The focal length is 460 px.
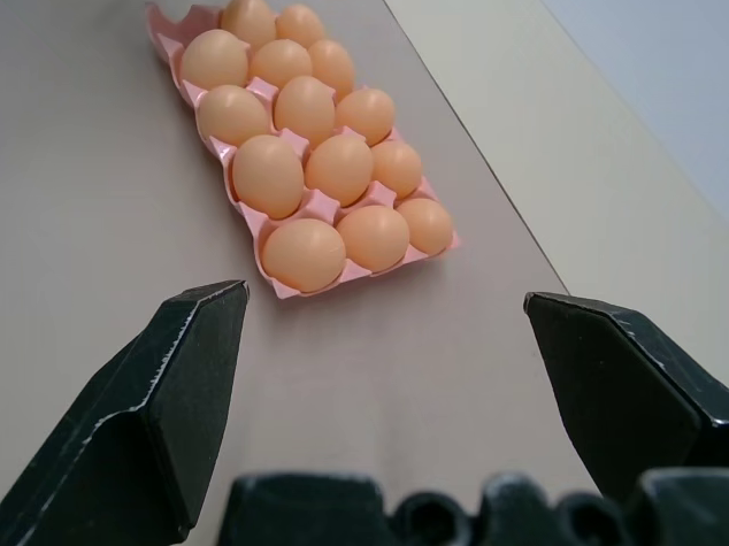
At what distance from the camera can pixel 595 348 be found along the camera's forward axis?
0.08 m

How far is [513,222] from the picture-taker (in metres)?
0.39

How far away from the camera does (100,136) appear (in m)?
0.26

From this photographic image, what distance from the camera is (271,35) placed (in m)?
0.33

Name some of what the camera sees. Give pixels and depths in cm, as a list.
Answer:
- carton [245, 215]: 24.0 cm

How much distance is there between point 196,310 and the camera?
0.07 metres

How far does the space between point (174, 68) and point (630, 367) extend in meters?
0.30

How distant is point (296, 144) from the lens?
0.913 ft

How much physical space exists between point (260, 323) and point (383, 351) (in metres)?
0.07

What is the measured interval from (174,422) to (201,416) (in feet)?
0.03

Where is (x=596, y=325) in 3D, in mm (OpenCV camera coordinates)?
(39, 9, 76)

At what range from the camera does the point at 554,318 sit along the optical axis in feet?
0.30

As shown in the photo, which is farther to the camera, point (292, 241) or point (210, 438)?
point (292, 241)

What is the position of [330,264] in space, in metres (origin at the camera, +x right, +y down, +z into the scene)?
(-0.018, -0.004, 0.236)

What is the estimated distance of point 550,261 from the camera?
37.8 cm

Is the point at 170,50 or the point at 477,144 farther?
the point at 477,144

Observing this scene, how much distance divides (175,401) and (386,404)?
19.1 cm

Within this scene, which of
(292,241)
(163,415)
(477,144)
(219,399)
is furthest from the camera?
(477,144)
